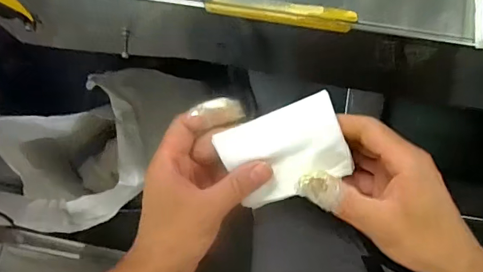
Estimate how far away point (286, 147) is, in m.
0.335
